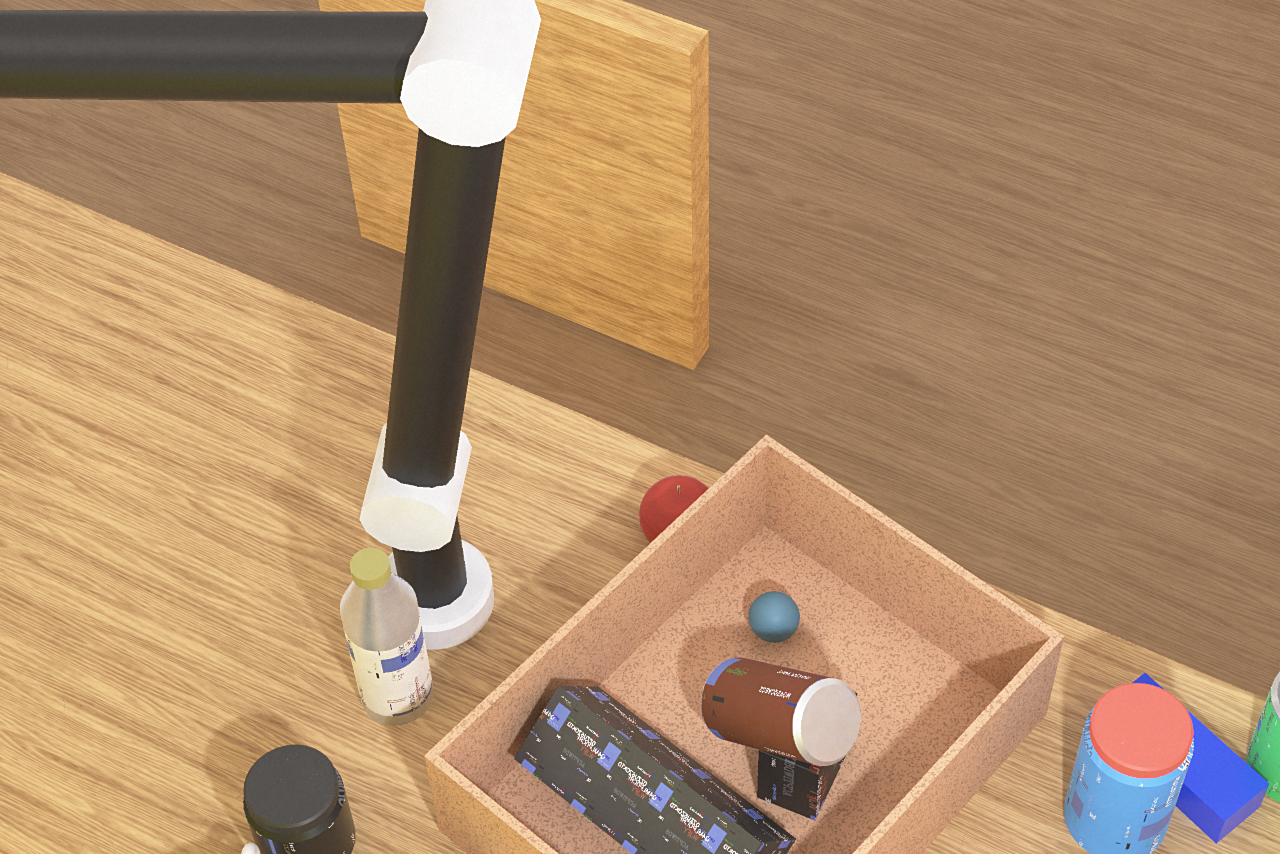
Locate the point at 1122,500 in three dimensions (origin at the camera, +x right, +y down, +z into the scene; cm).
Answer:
(65.3, 9.9, 308.0)

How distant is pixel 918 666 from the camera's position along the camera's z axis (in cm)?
188.3

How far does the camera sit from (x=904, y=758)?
1831mm

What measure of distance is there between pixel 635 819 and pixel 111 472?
61.3 centimetres

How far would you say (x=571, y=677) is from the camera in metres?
1.826

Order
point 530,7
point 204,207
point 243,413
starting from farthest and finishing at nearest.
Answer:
point 204,207 → point 243,413 → point 530,7

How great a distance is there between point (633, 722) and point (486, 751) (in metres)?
0.117

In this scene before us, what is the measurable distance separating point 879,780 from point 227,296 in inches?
30.82

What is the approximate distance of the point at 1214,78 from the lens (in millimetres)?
3565

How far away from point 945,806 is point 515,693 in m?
0.343

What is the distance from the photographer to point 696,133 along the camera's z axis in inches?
113.12

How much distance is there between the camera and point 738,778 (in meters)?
1.824

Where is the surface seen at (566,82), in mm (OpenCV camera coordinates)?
(-94, -439, 2902)

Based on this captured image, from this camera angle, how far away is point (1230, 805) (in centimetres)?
176.0

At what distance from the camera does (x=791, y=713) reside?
5.521 feet

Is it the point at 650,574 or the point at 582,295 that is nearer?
the point at 650,574

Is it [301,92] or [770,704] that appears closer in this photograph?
[301,92]
